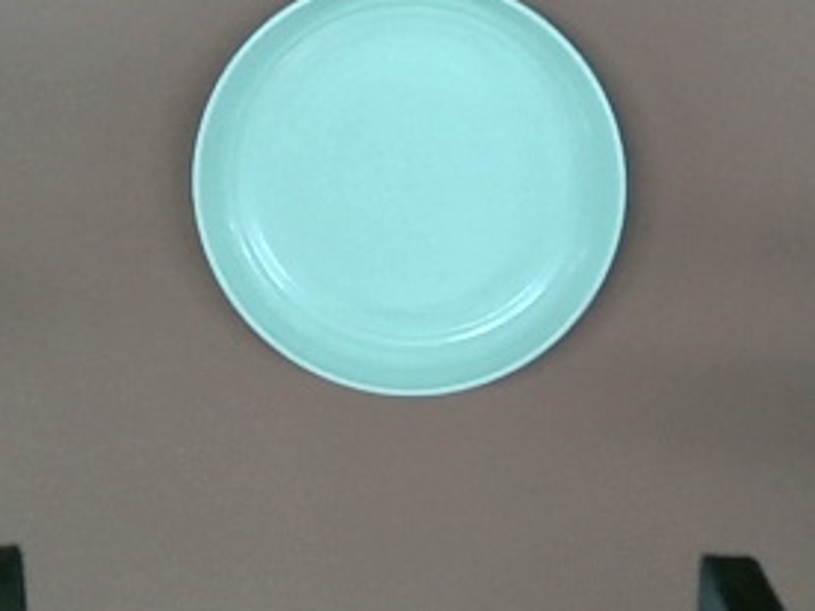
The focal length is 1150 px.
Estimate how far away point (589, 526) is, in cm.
57.7
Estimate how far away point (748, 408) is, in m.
0.56
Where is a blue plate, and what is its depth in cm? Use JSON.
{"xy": [411, 152], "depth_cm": 54.3}
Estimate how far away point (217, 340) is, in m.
0.57
